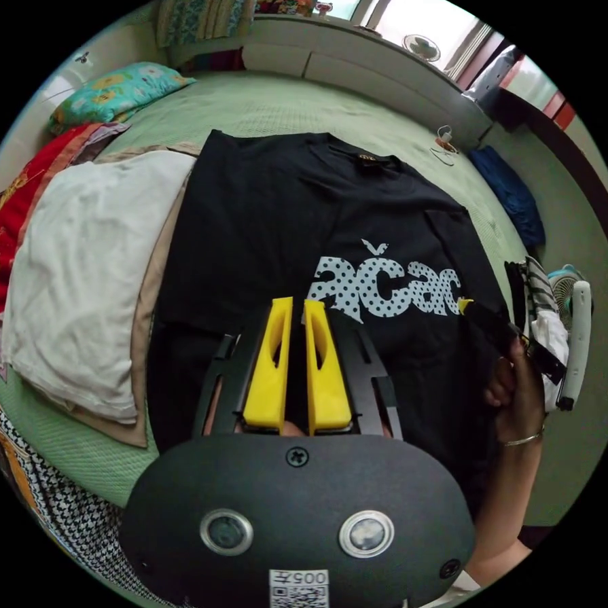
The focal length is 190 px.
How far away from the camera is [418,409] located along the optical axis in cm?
25.6

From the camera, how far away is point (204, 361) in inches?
7.93

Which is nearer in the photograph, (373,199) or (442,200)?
(373,199)

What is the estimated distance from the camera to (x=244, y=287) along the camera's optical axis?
0.792 ft

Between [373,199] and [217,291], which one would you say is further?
[373,199]

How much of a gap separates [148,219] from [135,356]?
186mm

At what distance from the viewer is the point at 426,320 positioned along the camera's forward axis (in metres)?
0.30

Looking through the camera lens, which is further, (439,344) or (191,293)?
(439,344)

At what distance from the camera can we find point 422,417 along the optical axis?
253mm

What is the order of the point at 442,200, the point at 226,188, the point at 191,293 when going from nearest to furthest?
the point at 191,293
the point at 226,188
the point at 442,200

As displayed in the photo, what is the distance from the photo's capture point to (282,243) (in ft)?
0.89

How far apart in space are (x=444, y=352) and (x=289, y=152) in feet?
1.66

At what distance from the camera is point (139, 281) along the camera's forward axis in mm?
187

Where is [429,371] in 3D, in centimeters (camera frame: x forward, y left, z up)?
(27.7, -21.9, -11.5)

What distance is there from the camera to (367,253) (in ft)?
1.01

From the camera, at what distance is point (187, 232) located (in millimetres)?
231

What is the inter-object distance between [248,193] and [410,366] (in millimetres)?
383

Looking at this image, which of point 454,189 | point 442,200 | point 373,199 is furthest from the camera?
point 454,189

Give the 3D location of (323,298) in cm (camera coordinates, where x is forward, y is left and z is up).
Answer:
(26.4, -2.7, 0.8)

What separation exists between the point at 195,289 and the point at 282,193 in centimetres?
21.0

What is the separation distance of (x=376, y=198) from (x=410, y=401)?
38.9 centimetres

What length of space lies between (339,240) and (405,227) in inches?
6.86

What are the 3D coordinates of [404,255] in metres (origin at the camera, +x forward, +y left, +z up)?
(0.330, -0.191, 0.095)
